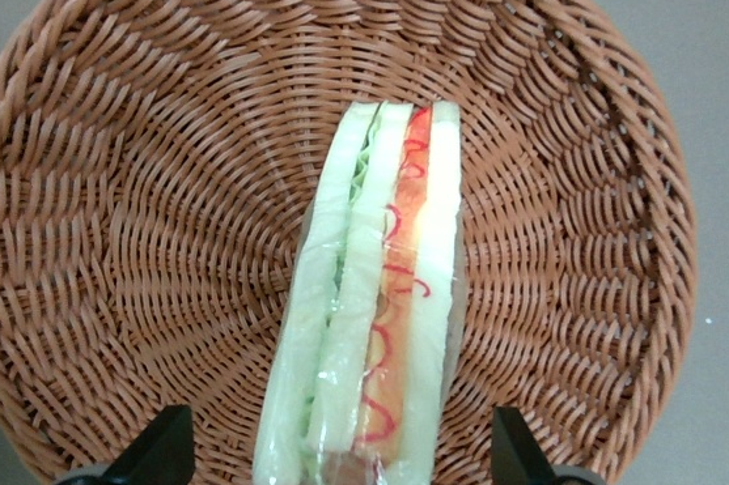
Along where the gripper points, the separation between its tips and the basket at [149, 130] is 8.5 centimeters.
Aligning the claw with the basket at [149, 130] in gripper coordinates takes 9.5 centimeters to the left and 9.5 centimeters up.
